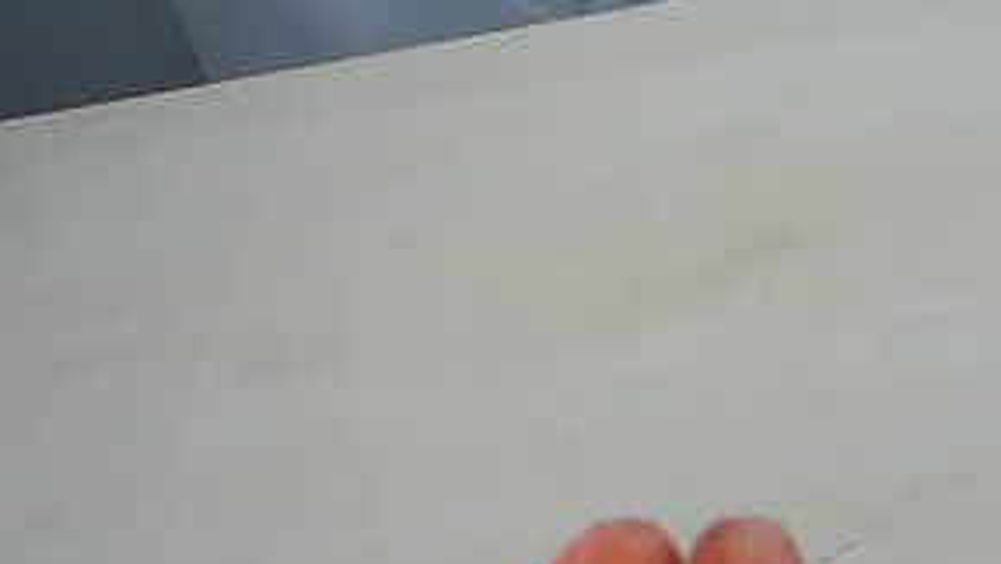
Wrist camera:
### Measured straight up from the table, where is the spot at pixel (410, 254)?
about 0.0 cm

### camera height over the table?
about 28.1 cm

